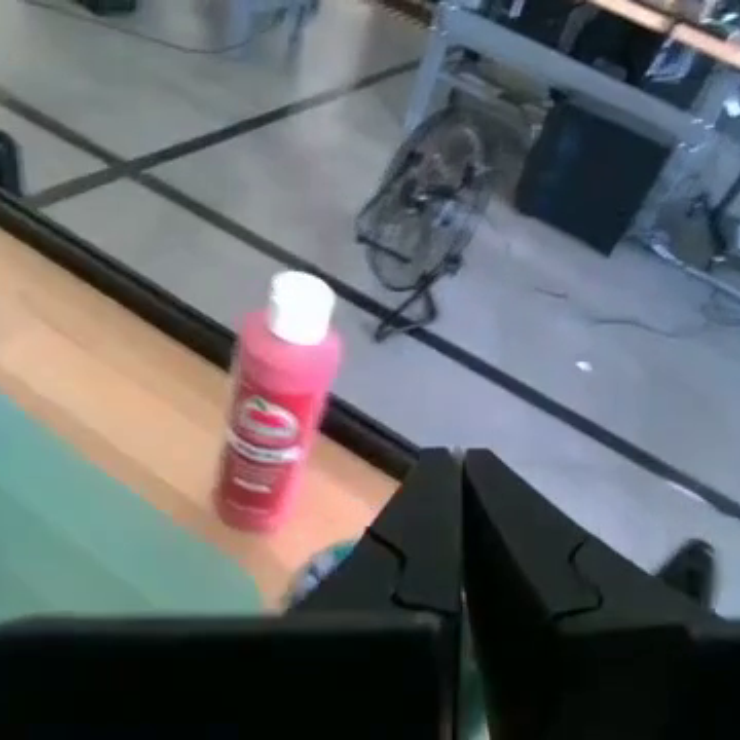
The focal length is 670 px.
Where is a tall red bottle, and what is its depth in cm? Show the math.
Pixel: (290, 348)
Endpoints: (232, 394), (323, 410)
Span in the image = √((323 − 232)² + (410 − 394)²) = 92 px
Actual span ≈ 4.6 cm
Distance = focal length × actual span ÷ span in the image = 670 × 4.6 ÷ 92 = 33.5 cm
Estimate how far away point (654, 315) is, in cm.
252.3
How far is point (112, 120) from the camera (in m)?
2.36
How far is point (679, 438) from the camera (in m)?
2.01
